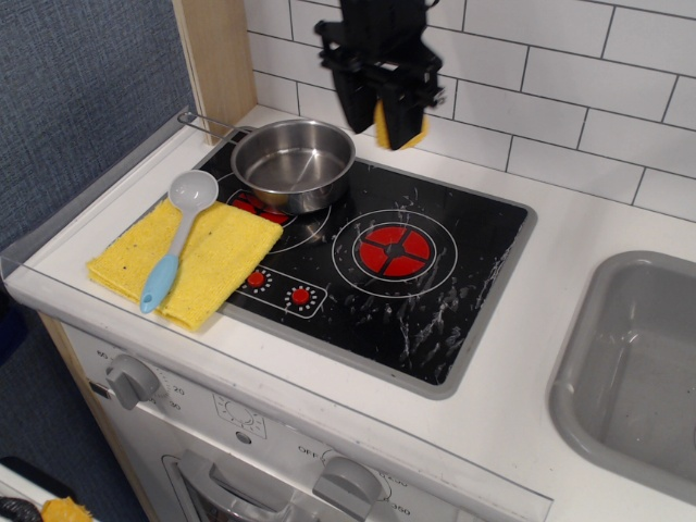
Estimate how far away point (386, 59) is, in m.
0.39
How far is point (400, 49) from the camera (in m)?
0.39
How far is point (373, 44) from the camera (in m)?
0.39
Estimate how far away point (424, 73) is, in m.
0.40
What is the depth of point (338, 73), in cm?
42.3
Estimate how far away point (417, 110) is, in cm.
42.3
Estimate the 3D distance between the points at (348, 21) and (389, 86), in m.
0.04
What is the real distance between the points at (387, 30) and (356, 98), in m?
0.06
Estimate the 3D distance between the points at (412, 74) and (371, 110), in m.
0.07
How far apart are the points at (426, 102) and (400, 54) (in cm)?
3.2
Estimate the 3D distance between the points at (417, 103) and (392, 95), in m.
0.02
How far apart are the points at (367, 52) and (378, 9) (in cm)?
2.8
